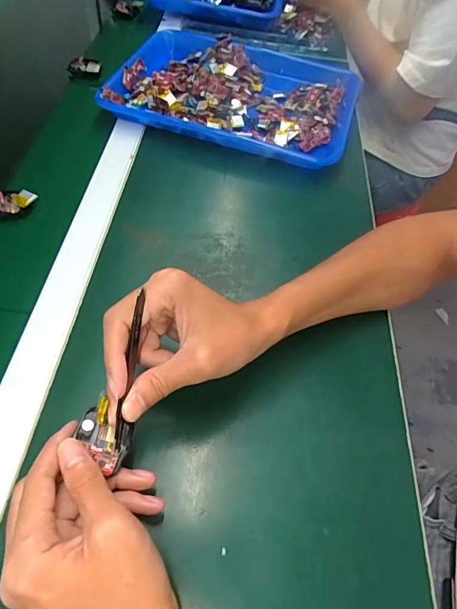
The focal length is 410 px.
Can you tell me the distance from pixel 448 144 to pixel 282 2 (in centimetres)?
42.5

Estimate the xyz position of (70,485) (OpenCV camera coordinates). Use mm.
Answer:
(-96, 109, 242)

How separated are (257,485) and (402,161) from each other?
0.75 m

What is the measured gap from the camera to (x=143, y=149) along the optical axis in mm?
534

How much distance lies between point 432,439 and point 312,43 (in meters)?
0.96

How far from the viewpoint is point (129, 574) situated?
0.690 ft

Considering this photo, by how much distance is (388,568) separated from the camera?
0.932ft

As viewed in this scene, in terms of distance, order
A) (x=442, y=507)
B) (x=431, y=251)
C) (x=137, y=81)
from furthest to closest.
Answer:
(x=137, y=81), (x=442, y=507), (x=431, y=251)

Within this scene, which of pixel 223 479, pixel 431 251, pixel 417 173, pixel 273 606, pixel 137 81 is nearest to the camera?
pixel 273 606

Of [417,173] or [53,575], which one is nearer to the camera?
[53,575]

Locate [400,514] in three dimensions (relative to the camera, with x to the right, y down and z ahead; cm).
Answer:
(12.4, 15.3, 30.4)

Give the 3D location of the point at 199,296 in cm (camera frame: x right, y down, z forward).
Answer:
(-2.1, -0.6, 28.3)

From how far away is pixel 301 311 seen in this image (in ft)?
1.07

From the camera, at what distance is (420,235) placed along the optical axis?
0.40 m

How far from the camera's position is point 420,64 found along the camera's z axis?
2.116 feet

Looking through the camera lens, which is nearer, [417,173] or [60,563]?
[60,563]

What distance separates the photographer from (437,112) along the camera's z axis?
0.78 meters

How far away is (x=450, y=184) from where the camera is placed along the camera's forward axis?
4.754 ft

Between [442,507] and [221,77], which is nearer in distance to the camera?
[442,507]

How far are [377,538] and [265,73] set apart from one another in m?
0.63

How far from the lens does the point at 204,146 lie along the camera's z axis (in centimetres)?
54.8

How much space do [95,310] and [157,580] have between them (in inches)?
9.33

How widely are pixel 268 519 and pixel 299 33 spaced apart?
78.0 cm
